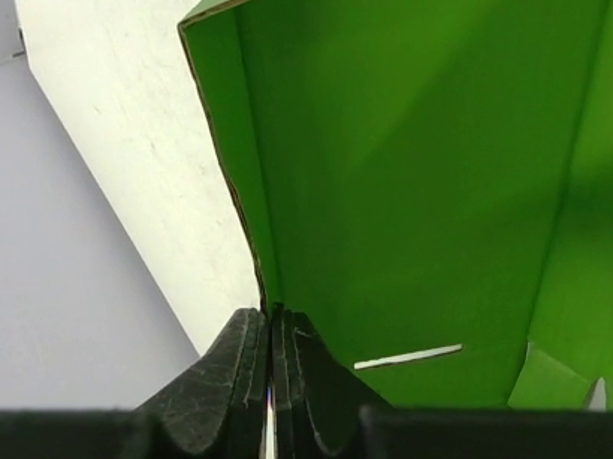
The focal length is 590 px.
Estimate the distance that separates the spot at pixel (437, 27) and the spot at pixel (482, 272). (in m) 0.073 m
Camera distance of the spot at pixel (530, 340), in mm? 189 mm
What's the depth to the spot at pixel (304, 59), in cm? 12.9 cm
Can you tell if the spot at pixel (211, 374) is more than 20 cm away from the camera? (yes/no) no
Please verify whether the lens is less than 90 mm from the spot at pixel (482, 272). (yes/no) no
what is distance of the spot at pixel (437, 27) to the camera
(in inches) 5.1 in
